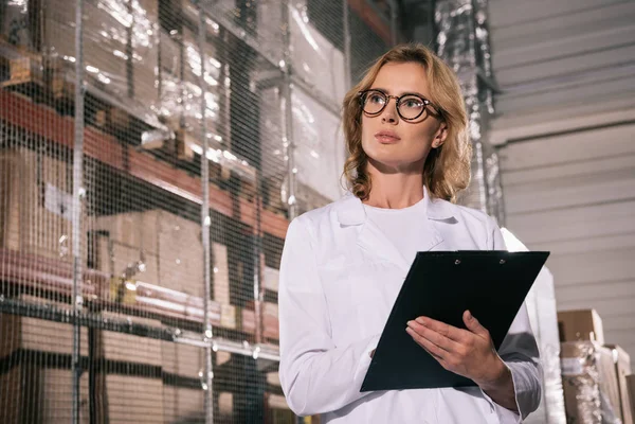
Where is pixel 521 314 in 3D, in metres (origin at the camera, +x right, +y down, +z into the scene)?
(0.42, 0.21, 1.66)

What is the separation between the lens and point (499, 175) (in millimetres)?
7461

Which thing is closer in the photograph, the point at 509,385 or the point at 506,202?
the point at 509,385

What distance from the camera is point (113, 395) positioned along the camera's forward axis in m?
3.69

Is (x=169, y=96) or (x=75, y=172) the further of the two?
(x=169, y=96)

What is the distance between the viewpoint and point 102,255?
3.75 meters

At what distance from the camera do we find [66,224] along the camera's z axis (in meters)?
3.49

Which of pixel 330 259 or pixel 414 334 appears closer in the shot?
pixel 414 334

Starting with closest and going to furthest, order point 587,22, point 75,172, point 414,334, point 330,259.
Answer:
point 414,334, point 330,259, point 75,172, point 587,22

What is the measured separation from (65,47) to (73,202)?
722 millimetres

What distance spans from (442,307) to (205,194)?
3.24 m

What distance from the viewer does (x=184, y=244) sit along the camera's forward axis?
4383 millimetres

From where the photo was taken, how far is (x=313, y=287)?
5.03 ft

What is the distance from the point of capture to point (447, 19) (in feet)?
24.4

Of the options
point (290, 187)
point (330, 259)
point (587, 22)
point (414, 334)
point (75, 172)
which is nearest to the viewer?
point (414, 334)

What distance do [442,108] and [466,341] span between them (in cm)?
64

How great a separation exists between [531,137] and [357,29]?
6.24ft

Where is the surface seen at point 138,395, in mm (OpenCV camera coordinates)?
(-859, 879, 3822)

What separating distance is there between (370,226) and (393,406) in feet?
1.19

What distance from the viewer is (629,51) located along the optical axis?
23.8ft

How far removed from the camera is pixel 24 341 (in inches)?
129

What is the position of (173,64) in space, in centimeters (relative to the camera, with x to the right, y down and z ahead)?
(-80, -82, 443)

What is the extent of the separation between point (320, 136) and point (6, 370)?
318 cm
